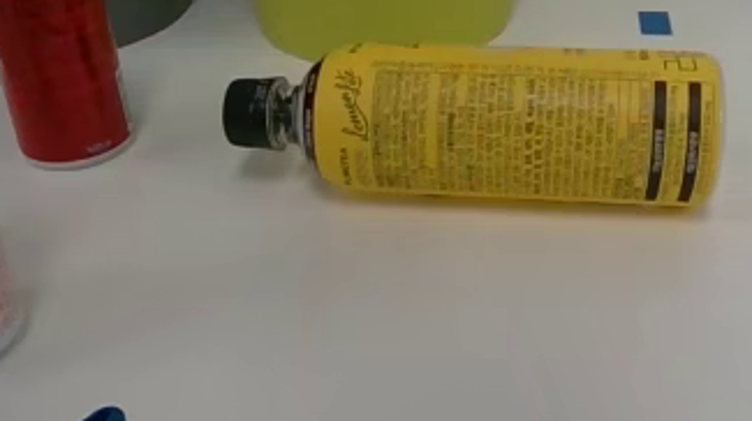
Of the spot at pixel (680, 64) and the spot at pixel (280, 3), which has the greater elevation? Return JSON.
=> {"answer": "spot at pixel (680, 64)"}
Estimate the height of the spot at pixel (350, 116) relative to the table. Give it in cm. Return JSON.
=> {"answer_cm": 4.7}
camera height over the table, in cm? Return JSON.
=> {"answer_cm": 21.8}
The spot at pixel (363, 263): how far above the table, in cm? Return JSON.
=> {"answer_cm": 0.0}
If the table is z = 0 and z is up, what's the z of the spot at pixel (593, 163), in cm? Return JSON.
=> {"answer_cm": 3.3}
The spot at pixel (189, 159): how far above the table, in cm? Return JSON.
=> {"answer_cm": 0.0}
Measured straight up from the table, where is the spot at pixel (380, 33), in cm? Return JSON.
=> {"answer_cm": 2.0}
